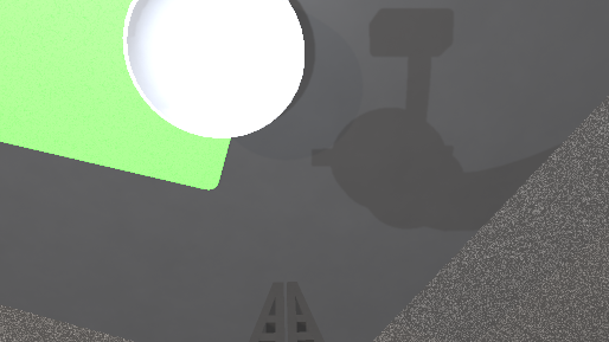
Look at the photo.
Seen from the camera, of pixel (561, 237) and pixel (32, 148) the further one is pixel (561, 237).
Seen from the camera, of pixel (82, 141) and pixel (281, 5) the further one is pixel (82, 141).
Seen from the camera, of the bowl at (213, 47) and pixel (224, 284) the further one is pixel (224, 284).
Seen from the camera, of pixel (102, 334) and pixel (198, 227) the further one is pixel (102, 334).
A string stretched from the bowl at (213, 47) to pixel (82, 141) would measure 0.178 m.
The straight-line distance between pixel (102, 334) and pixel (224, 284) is 1.472 m.
